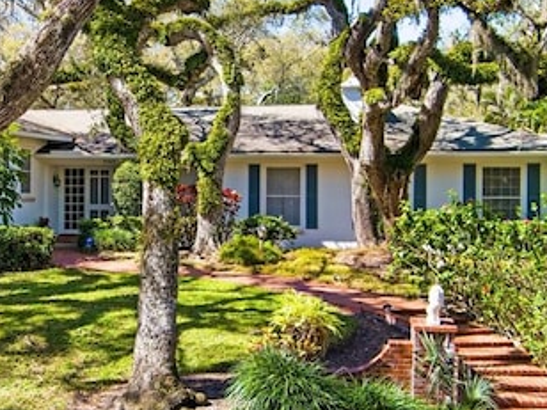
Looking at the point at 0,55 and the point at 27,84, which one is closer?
the point at 27,84

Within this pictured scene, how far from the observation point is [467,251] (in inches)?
497

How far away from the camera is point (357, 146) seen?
17.4 m

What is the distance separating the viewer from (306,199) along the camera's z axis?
21.1m

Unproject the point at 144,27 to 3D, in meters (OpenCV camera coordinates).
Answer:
(-1.61, -2.23, 10.08)

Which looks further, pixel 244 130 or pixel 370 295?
pixel 244 130

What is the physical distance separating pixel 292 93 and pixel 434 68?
23832 millimetres

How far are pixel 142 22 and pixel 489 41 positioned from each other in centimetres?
808

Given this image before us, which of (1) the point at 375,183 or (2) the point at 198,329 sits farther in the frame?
(1) the point at 375,183

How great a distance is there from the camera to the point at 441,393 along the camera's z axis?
8754mm

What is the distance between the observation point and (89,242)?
19.7m

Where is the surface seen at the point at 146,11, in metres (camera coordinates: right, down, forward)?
(-1.67, -2.55, 10.57)

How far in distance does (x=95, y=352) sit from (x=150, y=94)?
343 cm

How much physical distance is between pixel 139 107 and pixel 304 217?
12861 mm

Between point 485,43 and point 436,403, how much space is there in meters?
9.17

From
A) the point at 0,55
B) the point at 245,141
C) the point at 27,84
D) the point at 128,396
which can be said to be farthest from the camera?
the point at 0,55

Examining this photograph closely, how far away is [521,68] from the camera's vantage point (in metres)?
16.0

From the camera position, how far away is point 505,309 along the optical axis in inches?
440

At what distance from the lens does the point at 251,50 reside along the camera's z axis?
120 feet

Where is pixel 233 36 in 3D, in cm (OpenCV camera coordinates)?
(-121, -504, 2432)

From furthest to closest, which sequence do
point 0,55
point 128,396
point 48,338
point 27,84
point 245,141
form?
point 0,55 > point 245,141 > point 48,338 > point 128,396 > point 27,84

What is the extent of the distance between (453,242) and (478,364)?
3568 millimetres

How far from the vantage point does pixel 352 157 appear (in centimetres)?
1766
